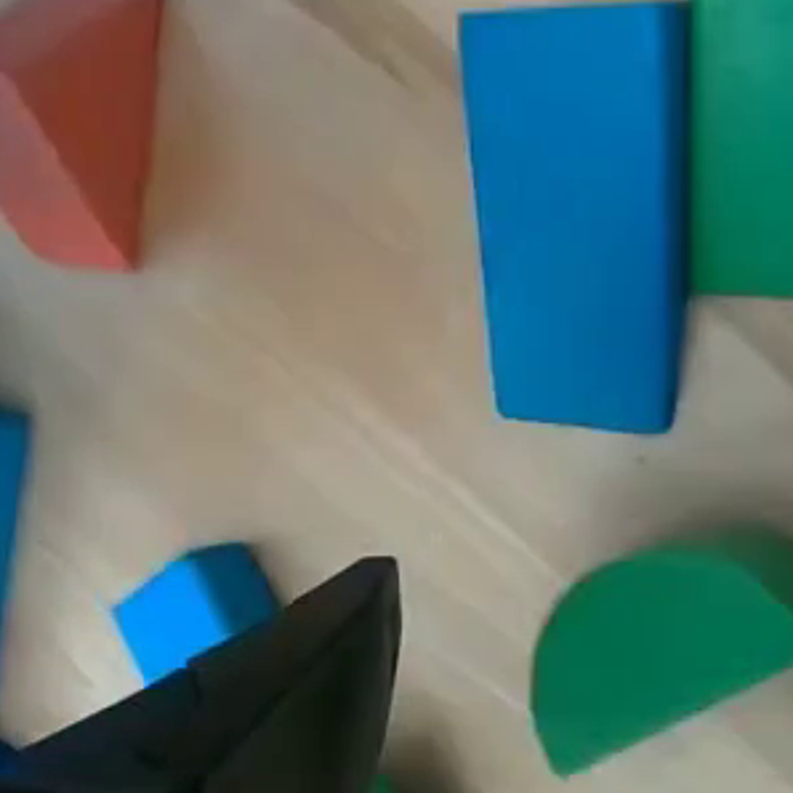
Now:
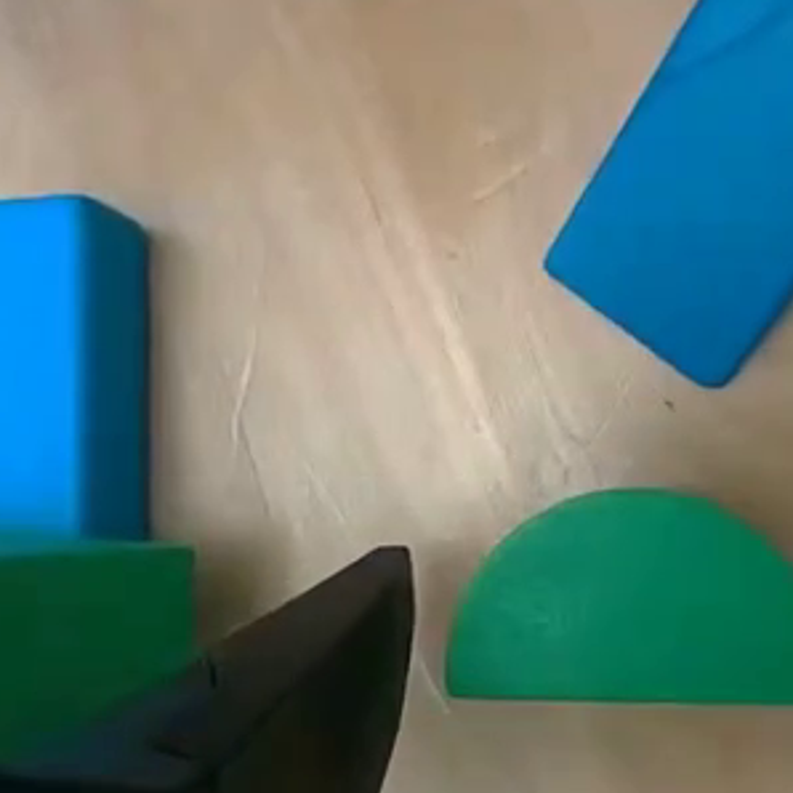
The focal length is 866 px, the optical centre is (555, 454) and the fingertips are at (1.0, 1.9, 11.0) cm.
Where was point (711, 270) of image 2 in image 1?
[604, 348]
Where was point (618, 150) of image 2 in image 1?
[491, 290]
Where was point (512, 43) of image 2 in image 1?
[382, 265]
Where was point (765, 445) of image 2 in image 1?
[728, 451]
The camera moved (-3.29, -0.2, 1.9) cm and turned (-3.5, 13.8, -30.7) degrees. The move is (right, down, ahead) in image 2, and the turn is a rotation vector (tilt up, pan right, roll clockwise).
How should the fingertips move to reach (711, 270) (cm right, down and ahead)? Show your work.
In image 1: (604, 348)
Lens distortion: small
Without the rotation = (604, 348) rotated by (3.5, -13.8, 30.7) degrees = (466, 281)
Shift in x = 466 - 711 = -245 px
Pixels from centre = 466 - 555 = -89 px
Depth = (focal length * move right - pixels from centre * move ahead) / shift = (866 * (-3.29) - (-89) * 1.9) / (-245) = (-2849.14 - (-169.1)) / (-245) = -2680.04 / (-245) = 10.9 cm
Right of the camera = (x - centre x) * depth / focal length = (711 - 555) * 10.9 / 866 = 2.0 cm
Down from the camera = (y - centre y) * depth / focal length = (270 - 454) * 10.9 / 866 = -2.3 cm
From the fingertips = (right, down, depth) - fingertips = (2.0, -2.3, 10.9) - (1.0, 1.9, 11.0) = (1.0, -4.2, -0.1) cm
Would closing now pinch that exact spot? no
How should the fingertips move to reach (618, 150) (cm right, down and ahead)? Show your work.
In image 1: (491, 290)
Lens distortion: small
Without the rotation = (491, 290) rotated by (3.5, -13.8, 30.7) degrees = (395, 163)
Shift in x = 395 - 618 = -223 px
Pixels from centre = 395 - 555 = -160 px
Depth = (focal length * move right - pixels from centre * move ahead) / shift = (866 * (-3.29) - (-160) * 1.9) / (-223) = (-2849.14 - (-304)) / (-223) = -2545.14 / (-223) = 11.4 cm
Right of the camera = (x - centre x) * depth / focal length = (618 - 555) * 11.4 / 866 = 0.8 cm
Down from the camera = (y - centre y) * depth / focal length = (150 - 454) * 11.4 / 866 = -4.0 cm
From the fingertips = (right, down, depth) - fingertips = (0.8, -4.0, 11.4) - (1.0, 1.9, 11.0) = (-0.2, -5.9, 0.4) cm
Would closing now pinch that exact spot? no
